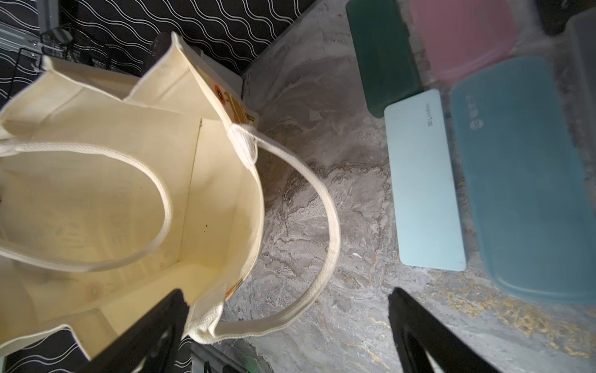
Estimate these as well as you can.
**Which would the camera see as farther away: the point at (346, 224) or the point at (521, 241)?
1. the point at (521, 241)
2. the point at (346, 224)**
2.

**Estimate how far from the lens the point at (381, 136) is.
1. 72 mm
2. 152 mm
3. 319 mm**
3.

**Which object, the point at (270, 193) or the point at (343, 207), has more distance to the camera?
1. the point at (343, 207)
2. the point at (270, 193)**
2.

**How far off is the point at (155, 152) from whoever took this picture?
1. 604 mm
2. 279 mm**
2.

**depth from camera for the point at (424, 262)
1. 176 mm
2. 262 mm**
2.

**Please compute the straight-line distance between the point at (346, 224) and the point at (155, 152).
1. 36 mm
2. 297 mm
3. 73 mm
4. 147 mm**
2.

